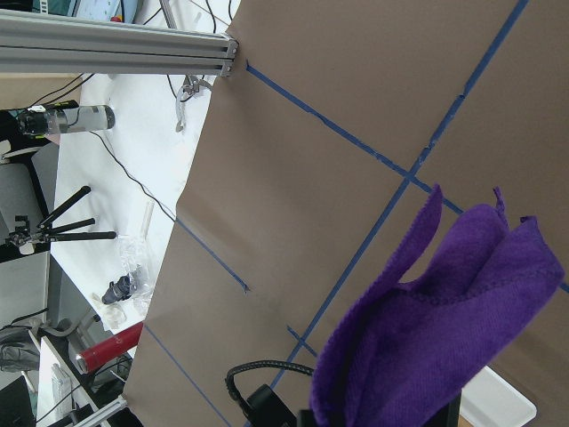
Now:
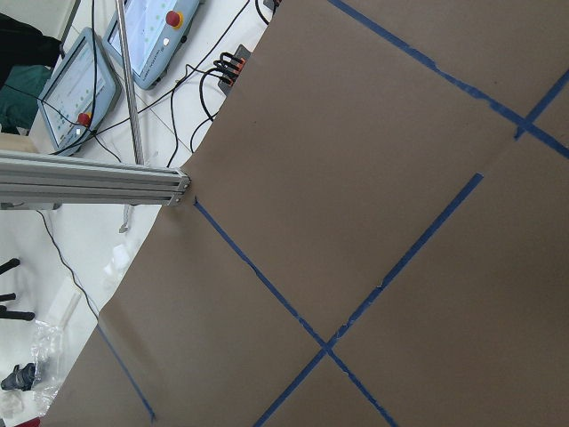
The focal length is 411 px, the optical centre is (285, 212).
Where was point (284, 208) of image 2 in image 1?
[344, 42]
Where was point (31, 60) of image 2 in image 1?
out of view
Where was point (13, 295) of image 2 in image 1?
[92, 220]
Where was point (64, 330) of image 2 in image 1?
[146, 239]
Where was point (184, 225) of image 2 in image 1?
[240, 94]
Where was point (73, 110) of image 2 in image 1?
[103, 18]
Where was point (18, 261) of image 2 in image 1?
[88, 188]
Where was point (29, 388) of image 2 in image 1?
[127, 297]
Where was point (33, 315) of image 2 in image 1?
[114, 233]
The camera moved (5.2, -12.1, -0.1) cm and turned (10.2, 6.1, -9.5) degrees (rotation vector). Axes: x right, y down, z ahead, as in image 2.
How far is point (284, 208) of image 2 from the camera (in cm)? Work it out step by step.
Match in image 1: (344, 42)
Lens distortion: small
Corrected for the turn = (344, 42) rotated by (-10.2, -6.1, 9.5) degrees = (318, 131)
Parallax in y = 131 - 208 = -77 px
Pixels from centre = 131 - 212 = -81 px
Depth = (focal length * move down - pixels from centre * move ahead) / parallax = (411 * (-12.1) - (-81) * (-0.1)) / (-77) = (-4973.1 - 8.1) / (-77) = -4981.2 / (-77) = 64.7 cm
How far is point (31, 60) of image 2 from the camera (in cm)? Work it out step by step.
Match in image 1: out of view, so can't triangulate
Depth ~ 143.7 cm
